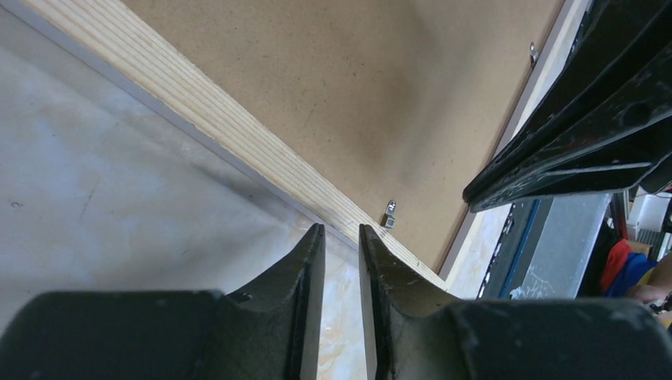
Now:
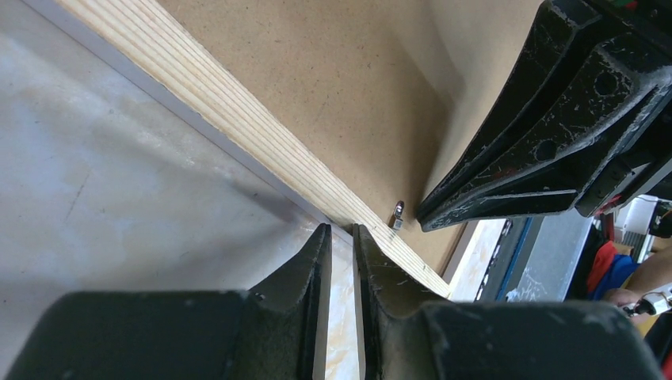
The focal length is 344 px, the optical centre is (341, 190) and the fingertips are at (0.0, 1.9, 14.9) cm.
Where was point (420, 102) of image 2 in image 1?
[407, 104]
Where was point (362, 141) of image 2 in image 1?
[351, 144]
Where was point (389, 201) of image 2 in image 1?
[380, 200]
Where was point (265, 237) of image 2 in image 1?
[261, 236]
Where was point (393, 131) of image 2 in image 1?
[381, 133]
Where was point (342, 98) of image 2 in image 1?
[329, 105]
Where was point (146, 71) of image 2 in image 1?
[145, 89]
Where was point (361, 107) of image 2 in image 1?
[348, 112]
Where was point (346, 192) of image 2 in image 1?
[336, 193]
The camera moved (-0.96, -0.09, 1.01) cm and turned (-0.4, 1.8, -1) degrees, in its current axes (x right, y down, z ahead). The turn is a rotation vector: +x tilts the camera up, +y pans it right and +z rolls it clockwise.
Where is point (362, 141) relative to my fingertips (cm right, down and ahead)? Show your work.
Match in image 1: (351, 144)
Lens distortion: small
With the camera's turn undone = (351, 144) rotated by (0.4, -1.8, 1) degrees = (341, 142)
Disparity in x = 341 - 362 = -21 px
Pixels from centre = 341 - 341 = 0 px
Depth = (focal length * move right - pixels from centre * move ahead) / disparity = (344 * (-0.96) - 0 * 1.01) / (-21) = (-330.24 - 0) / (-21) = -330.24 / (-21) = 15.7 cm
Right of the camera = (x - centre x) * depth / focal length = (362 - 341) * 15.7 / 344 = 1.0 cm
Down from the camera = (y - centre y) * depth / focal length = (141 - 190) * 15.7 / 344 = -2.2 cm
From the fingertips = (right, down, depth) - fingertips = (1.0, -2.2, 15.7) - (0.0, 1.9, 14.9) = (1.0, -4.1, 0.8) cm
Between the fingers? no
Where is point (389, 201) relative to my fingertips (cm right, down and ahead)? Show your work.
Match in image 1: (380, 200)
Lens distortion: small
With the camera's turn undone = (380, 200) rotated by (0.4, -1.8, 1) degrees = (369, 198)
Disparity in x = 369 - 389 = -20 px
Pixels from centre = 369 - 341 = 28 px
Depth = (focal length * move right - pixels from centre * move ahead) / disparity = (344 * (-0.96) - 28 * 1.01) / (-20) = (-330.24 - 28.28) / (-20) = -358.52 / (-20) = 17.9 cm
Right of the camera = (x - centre x) * depth / focal length = (389 - 341) * 17.9 / 344 = 2.5 cm
Down from the camera = (y - centre y) * depth / focal length = (201 - 190) * 17.9 / 344 = 0.6 cm
From the fingertips = (right, down, depth) - fingertips = (2.5, 0.6, 17.9) - (0.0, 1.9, 14.9) = (2.5, -1.3, 3.0) cm
Between the fingers? no
